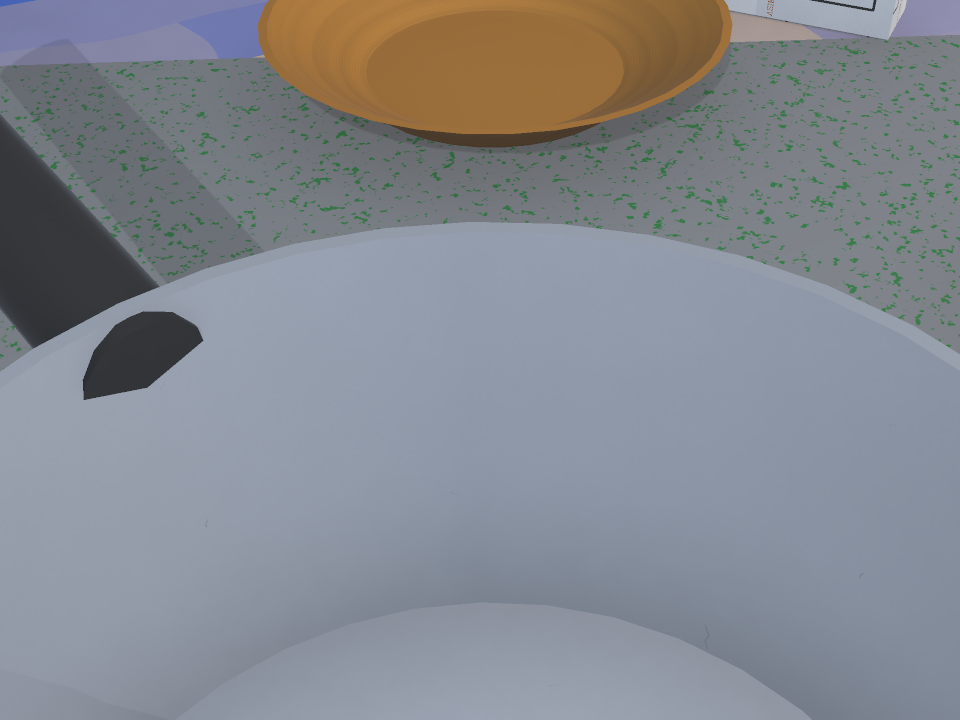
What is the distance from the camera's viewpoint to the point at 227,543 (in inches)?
9.31

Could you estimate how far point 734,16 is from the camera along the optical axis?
0.490 metres

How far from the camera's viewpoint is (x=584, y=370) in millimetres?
229

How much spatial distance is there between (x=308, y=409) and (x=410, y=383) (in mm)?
19

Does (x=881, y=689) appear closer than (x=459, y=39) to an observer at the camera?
Yes

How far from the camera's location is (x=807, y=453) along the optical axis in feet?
0.709

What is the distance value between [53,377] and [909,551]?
136mm

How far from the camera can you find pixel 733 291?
0.208m

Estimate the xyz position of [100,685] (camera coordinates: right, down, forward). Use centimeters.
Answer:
(-6.6, 5.7, 22.7)

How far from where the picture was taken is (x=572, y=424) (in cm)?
23.7

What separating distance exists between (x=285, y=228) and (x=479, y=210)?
0.058m

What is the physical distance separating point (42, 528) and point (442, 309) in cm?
7.4

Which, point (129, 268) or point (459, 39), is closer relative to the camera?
point (129, 268)

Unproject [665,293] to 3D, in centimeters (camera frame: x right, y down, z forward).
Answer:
(3.1, -1.1, 21.4)

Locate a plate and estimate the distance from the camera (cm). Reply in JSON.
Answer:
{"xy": [493, 61], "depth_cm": 45.4}

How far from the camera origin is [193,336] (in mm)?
207

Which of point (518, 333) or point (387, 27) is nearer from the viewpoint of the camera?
point (518, 333)

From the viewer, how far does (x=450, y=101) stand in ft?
1.419
